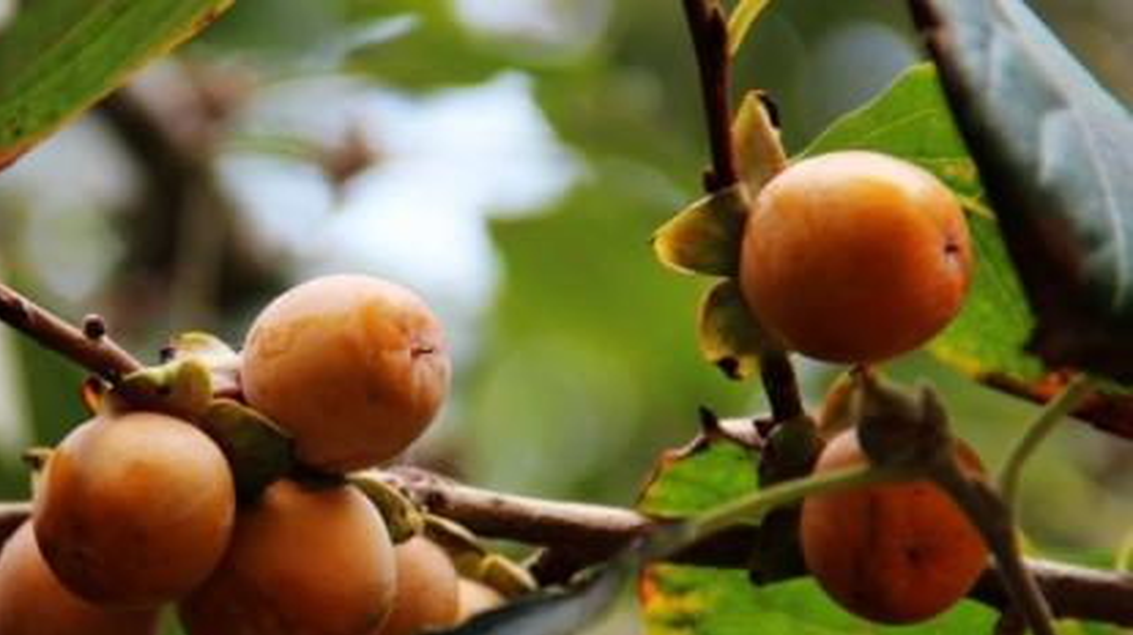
Comparing the fruit cluster near (116,540) and the green leaf near (764,622), the smaller distance from the camera belongs to the fruit cluster.
The ripe persimmon near (855,255) lies at roughly 38 cm from the camera.
Measured from the camera, the spot at (907,316) is 39 cm away.
